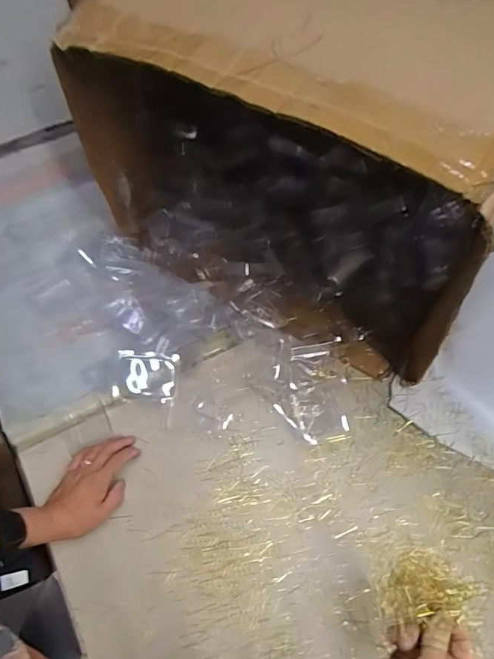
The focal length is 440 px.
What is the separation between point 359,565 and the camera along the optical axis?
1.693ft

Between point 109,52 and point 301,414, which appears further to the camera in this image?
point 301,414

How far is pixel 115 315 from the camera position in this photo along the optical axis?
754 millimetres

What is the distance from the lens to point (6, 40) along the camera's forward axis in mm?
750

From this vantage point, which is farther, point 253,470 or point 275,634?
point 253,470

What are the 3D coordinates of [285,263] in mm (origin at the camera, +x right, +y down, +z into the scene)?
(68, -94, 745)

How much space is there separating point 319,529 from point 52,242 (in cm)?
69.4

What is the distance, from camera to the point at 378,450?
24.07 inches

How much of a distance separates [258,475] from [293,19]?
55.2 cm

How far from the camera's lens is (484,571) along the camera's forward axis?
0.498 meters

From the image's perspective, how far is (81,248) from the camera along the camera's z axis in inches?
33.29

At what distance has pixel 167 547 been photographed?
54.9cm

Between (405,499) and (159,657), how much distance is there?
0.370 meters

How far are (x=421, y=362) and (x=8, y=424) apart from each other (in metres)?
0.619

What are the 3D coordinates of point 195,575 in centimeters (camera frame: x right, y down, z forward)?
(-6.5, 32.2, 52.5)

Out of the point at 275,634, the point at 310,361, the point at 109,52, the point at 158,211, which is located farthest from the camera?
the point at 158,211

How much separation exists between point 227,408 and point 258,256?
24.2 centimetres

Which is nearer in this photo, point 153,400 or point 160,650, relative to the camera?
point 160,650

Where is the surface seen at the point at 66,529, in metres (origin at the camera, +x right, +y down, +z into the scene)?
(-0.225, 0.260, 0.536)

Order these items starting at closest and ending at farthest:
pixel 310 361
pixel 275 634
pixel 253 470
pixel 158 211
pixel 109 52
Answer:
pixel 275 634 → pixel 109 52 → pixel 253 470 → pixel 310 361 → pixel 158 211

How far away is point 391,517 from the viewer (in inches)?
21.63

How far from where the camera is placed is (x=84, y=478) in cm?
57.9

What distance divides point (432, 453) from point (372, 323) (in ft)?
0.719
